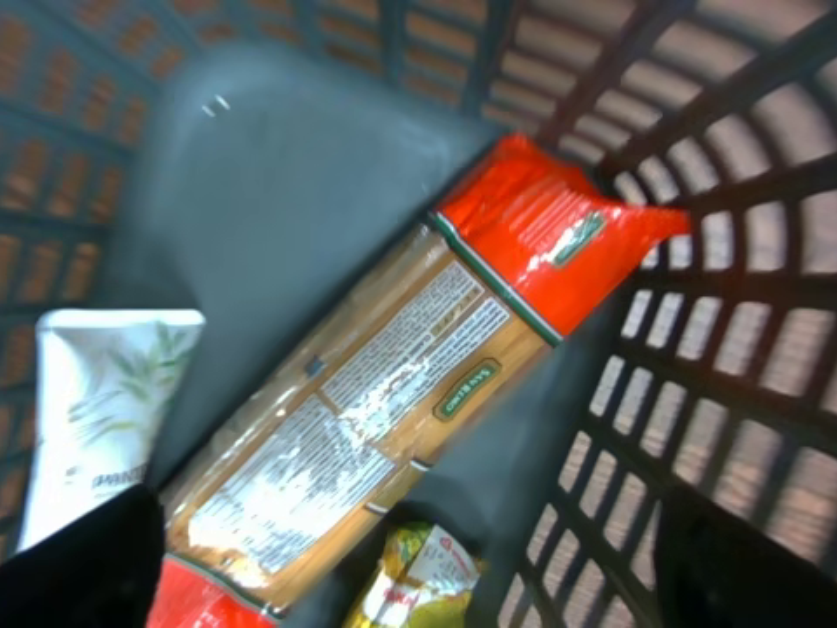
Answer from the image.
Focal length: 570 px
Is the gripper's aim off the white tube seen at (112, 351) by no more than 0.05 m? No
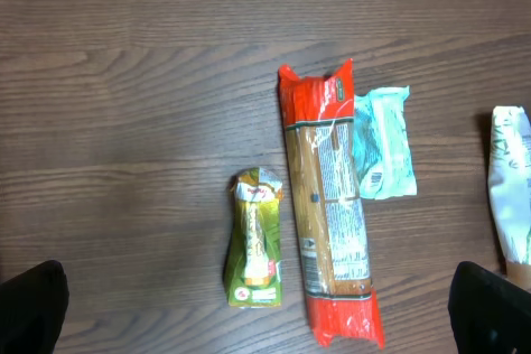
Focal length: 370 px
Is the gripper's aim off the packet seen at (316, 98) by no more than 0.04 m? No
